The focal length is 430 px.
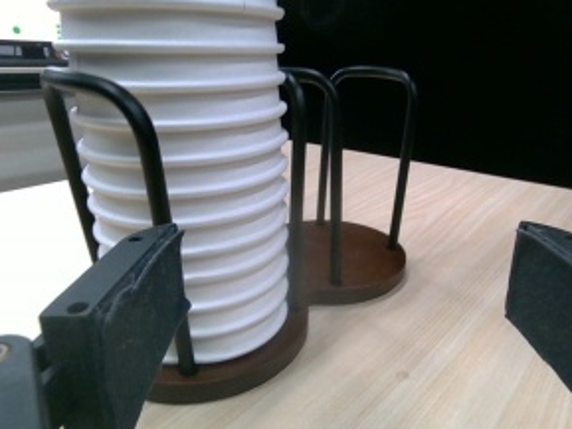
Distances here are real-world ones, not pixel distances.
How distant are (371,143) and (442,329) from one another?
3.566ft

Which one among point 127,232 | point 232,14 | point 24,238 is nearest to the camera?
point 232,14

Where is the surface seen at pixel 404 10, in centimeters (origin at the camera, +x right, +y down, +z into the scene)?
(32.2, -55.2, 115.2)

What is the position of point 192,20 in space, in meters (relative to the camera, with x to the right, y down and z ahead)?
(-0.030, -0.063, 0.141)

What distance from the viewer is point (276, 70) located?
0.573 feet

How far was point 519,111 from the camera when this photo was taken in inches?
37.55

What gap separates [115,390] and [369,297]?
7.99 inches

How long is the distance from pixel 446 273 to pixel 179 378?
19.0 centimetres

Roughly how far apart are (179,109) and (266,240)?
2.57 inches

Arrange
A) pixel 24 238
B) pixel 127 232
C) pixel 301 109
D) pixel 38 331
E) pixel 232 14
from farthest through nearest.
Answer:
pixel 24 238
pixel 38 331
pixel 301 109
pixel 127 232
pixel 232 14

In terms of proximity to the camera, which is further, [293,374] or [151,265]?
[293,374]

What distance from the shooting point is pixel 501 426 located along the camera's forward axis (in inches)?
6.62

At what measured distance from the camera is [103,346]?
0.211ft

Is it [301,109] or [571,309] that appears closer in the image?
[571,309]

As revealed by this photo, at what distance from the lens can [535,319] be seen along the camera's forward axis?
86mm

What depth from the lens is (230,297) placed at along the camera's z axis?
0.179 m

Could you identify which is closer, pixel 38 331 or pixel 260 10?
pixel 260 10

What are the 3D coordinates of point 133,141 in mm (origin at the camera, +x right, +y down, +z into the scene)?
(-52, -25, 151)

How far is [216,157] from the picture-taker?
0.156 metres

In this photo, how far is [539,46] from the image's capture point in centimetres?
89.3

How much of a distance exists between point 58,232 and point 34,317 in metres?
0.132

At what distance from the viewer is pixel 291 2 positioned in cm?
149.3

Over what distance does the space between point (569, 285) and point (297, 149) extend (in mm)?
137
